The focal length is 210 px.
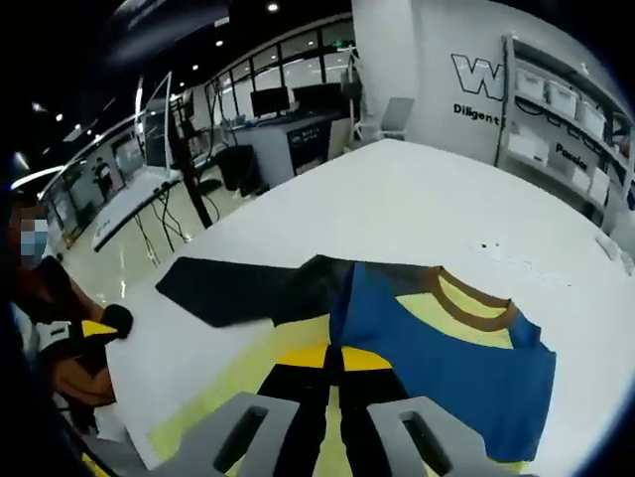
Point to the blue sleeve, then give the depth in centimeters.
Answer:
[446, 368], 15.7 centimeters

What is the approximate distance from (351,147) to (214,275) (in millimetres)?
2396

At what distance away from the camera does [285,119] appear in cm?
184.2

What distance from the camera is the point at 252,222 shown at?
15.26 inches

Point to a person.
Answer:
[60, 328]

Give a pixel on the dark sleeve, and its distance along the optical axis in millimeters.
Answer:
(248,288), 263 millimeters

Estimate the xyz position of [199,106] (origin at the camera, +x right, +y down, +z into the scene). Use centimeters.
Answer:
(-362.8, -398.8, 402.2)

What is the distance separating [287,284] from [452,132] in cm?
246.9

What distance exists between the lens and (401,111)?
155.2cm

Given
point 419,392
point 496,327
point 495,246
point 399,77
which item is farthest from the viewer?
point 399,77

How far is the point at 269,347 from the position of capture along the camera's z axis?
0.651 ft

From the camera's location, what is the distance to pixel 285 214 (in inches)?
15.70

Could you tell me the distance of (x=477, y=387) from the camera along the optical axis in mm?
133

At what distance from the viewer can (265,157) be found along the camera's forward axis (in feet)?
6.549

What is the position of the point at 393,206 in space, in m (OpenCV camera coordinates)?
(0.125, -0.084, 0.391)

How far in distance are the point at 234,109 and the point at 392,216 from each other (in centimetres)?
565.5

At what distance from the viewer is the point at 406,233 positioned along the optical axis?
32.6cm

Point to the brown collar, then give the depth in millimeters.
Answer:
(476, 303), 204 millimeters

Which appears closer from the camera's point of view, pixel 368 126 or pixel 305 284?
pixel 305 284

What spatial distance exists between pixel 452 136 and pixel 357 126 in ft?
3.599

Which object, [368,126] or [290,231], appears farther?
[368,126]
